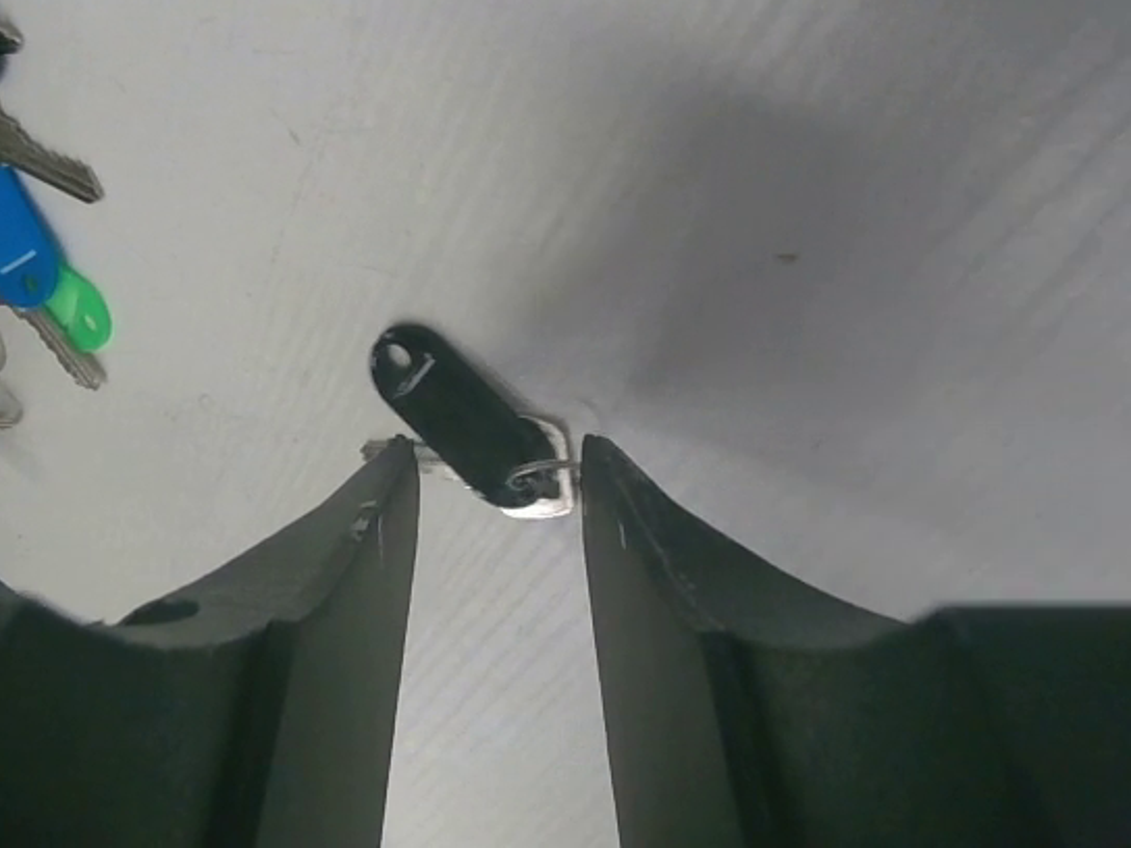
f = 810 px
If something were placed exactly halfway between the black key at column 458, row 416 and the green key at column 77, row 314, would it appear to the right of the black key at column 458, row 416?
No.

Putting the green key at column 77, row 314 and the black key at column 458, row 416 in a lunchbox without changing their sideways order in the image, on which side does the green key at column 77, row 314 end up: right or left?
Left.

